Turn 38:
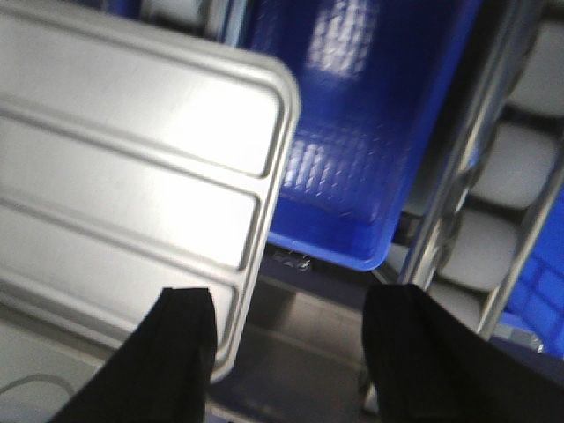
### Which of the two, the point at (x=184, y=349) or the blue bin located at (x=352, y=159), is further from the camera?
blue bin located at (x=352, y=159)

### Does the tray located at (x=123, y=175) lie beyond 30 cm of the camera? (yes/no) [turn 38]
no

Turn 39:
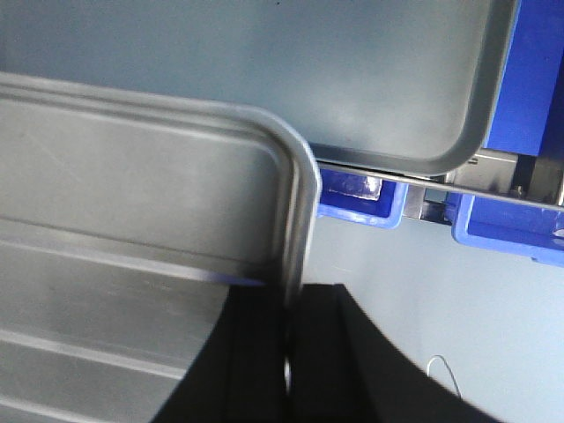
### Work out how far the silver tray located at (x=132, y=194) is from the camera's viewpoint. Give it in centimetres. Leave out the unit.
12.9

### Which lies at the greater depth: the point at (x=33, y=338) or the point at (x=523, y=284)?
point at (x=523, y=284)

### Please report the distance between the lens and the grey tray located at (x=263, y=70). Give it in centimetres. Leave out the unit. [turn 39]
28.2

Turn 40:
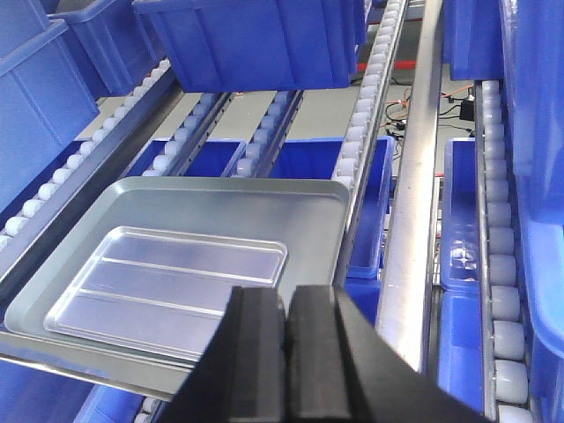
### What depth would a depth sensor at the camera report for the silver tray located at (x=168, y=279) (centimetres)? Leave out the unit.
47.6

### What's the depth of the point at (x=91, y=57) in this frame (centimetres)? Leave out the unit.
75.2

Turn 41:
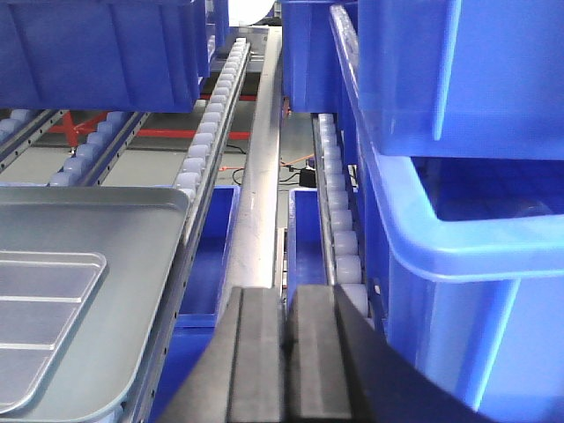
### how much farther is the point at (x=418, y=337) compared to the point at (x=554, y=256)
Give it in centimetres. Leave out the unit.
6.5

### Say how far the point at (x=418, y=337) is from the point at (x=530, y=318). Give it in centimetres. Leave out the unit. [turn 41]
5.5

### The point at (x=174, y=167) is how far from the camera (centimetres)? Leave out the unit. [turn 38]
19.7

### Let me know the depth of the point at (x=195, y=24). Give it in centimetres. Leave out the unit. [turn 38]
22.3

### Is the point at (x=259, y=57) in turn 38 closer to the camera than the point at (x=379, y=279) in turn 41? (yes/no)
yes

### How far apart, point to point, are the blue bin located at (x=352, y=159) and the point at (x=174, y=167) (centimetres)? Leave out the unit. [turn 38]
52.9

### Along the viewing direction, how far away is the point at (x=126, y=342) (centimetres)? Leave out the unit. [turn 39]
15.0

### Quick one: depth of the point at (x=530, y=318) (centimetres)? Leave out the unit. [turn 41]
20.1

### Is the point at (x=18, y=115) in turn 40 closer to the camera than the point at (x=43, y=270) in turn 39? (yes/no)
no

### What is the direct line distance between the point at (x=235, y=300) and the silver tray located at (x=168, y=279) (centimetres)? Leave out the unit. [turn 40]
39.3

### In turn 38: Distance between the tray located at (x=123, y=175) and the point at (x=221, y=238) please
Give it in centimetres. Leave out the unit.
5.5

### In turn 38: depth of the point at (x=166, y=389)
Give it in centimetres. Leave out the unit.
7.3

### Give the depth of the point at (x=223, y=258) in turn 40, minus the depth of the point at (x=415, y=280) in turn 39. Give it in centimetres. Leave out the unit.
-74.2

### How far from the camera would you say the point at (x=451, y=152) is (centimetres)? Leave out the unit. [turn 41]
22.2

